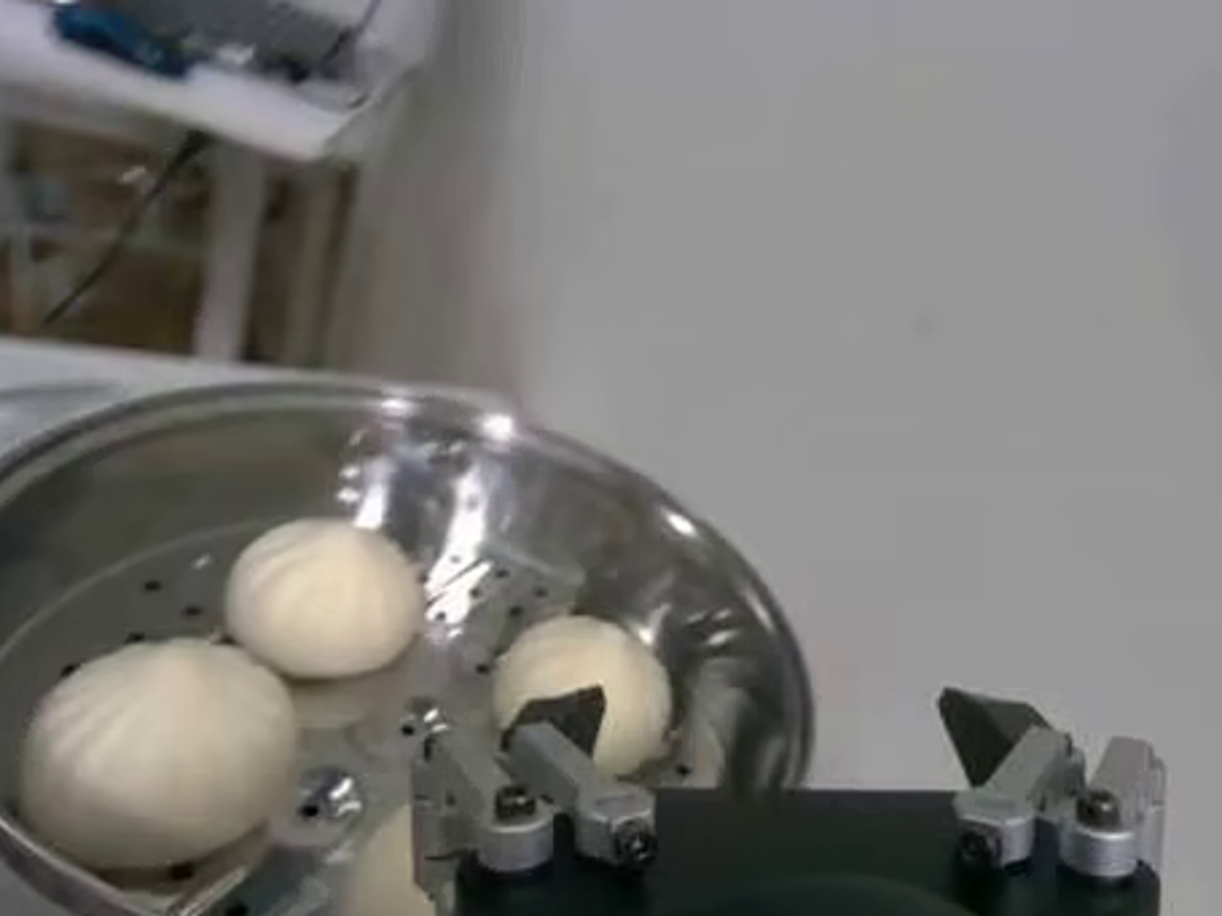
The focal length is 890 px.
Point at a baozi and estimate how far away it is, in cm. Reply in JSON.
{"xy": [329, 594], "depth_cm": 36.9}
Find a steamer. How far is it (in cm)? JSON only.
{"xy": [675, 538], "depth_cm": 44.7}
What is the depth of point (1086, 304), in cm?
44.0
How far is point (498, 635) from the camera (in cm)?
42.4
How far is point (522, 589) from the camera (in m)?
0.448
